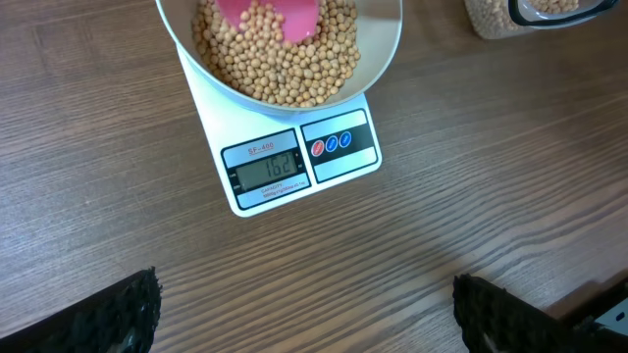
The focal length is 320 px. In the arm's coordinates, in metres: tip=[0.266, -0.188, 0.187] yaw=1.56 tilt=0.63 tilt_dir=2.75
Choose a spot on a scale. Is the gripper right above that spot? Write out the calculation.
Scale: at (285, 156)
Going straight down, the gripper lands at: (255, 240)
Gap right in the image ≈ 0.022 m
Gap up in the image ≈ 0.075 m
Image right, in the arm's axes = (cos(yaw), sin(yaw)) = (cos(1.56), sin(1.56)) = (0.011, 1.000)
Image up, in the arm's axes = (-sin(yaw), cos(yaw)) = (-1.000, 0.011)
Move = gap right * image right + gap up * image up = 0.022 * (0.011, 1.000) + 0.075 * (-1.000, 0.011) = (-0.075, 0.023) m
Goal = tip + move = (0.266, -0.188) + (-0.075, 0.023) = (0.191, -0.165) m
Distance to move = sqrt((-0.075)^2 + 0.023^2) = 0.078 m
Lined up (within 0.02 m)? 0.078 >= 0.02, so no
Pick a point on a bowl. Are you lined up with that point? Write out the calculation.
Bowl: at (378, 21)
Going straight down, the gripper lands at: (255, 240)
Gap right in the image ≈ 0.083 m
Gap up in the image ≈ 0.176 m
Image right, in the arm's axes = (cos(yaw), sin(yaw)) = (cos(1.56), sin(1.56)) = (0.011, 1.000)
Image up, in the arm's axes = (-sin(yaw), cos(yaw)) = (-1.000, 0.011)
Move = gap right * image right + gap up * image up = 0.083 * (0.011, 1.000) + 0.176 * (-1.000, 0.011) = (-0.175, 0.085) m
Goal = tip + move = (0.266, -0.188) + (-0.175, 0.085) = (0.091, -0.103) m
Distance to move = sqrt((-0.175)^2 + 0.085^2) = 0.195 m
Lined up (within 0.02 m)? 0.195 >= 0.02, so no
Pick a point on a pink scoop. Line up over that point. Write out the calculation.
Pink scoop: at (297, 29)
Going straight down, the gripper lands at: (255, 240)
Gap right in the image ≈ 0.022 m
Gap up in the image ≈ 0.171 m
Image right, in the arm's axes = (cos(yaw), sin(yaw)) = (cos(1.56), sin(1.56)) = (0.011, 1.000)
Image up, in the arm's axes = (-sin(yaw), cos(yaw)) = (-1.000, 0.011)
Move = gap right * image right + gap up * image up = 0.022 * (0.011, 1.000) + 0.171 * (-1.000, 0.011) = (-0.171, 0.024) m
Goal = tip + move = (0.266, -0.188) + (-0.171, 0.024) = (0.095, -0.164) m
Distance to move = sqrt((-0.171)^2 + 0.024^2) = 0.173 m
Already lined up (within 0.02 m)? 0.173 >= 0.02, so no
